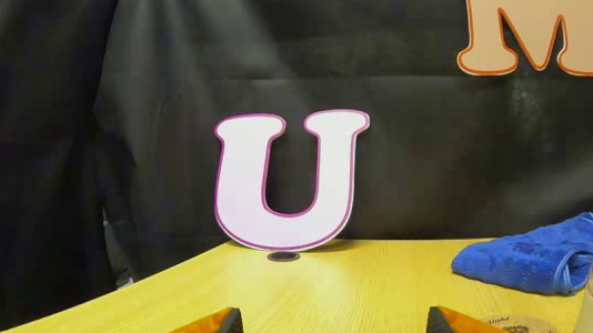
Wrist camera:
Q1. Point <383, 308> is how far from the camera? [inches]
A1. 14.5 inches.

Q2. Calculate the distance from point <548, 293> to point <362, 124>. [inches]
A2. 19.1 inches or so.

Q3. Tell me the distance from the camera to point <362, 124>. [inches]
A3. Roughly 27.1 inches from the viewpoint.

Q4. What's the distance to point <97, 272> from the camera position? [inches]
A4. Somewhere near 29.0 inches.

Q5. How much greater is the camera distance to point <90, 69> than to point <561, 11>? [inches]
A5. 8.4 inches farther.

Q6. Based on this photo, what's the distance between point <97, 272> and point <253, 230>? [inches]
A6. About 17.4 inches, straight-line.

Q7. does the camera sit more than 40 inches from point <253, 230>
A7. No

Q8. What depth would a depth sensor at the camera report for point <548, 293>? [inches]
A8. Depth: 12.8 inches.

